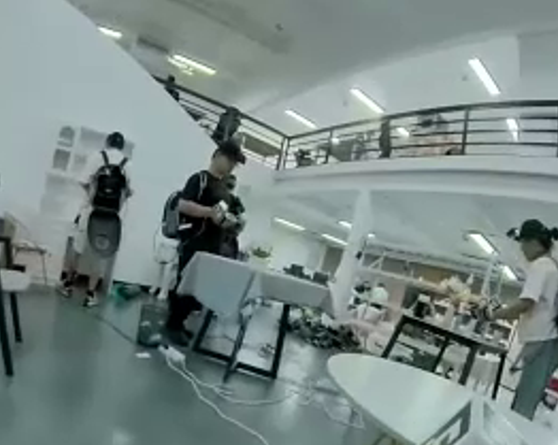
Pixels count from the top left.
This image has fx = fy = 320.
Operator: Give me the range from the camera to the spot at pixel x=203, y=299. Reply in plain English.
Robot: In this image, the depth of the spot at pixel x=203, y=299 is roughly 7.0 feet.
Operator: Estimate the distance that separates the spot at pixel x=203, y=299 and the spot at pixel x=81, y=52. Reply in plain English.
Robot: The spot at pixel x=203, y=299 and the spot at pixel x=81, y=52 are 12.2 feet apart.
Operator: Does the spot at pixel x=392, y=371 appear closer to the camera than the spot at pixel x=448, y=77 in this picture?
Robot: yes
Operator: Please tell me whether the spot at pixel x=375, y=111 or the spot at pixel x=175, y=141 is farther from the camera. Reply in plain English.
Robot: Checking the spot at pixel x=375, y=111 against the spot at pixel x=175, y=141, the farther from the camera turns out to be the spot at pixel x=375, y=111.
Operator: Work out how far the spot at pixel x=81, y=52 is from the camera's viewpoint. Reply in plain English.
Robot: The depth of the spot at pixel x=81, y=52 is 11.9 feet.
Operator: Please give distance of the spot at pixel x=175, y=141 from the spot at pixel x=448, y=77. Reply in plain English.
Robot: Between the spot at pixel x=175, y=141 and the spot at pixel x=448, y=77, the distance is 19.9 feet.
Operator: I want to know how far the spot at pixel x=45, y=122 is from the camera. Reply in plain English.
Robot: The spot at pixel x=45, y=122 appears at a camera distance of 10.9 feet.
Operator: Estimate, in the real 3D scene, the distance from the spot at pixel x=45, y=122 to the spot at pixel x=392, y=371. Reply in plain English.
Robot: The 3D distance between the spot at pixel x=45, y=122 and the spot at pixel x=392, y=371 comes to 14.1 feet.
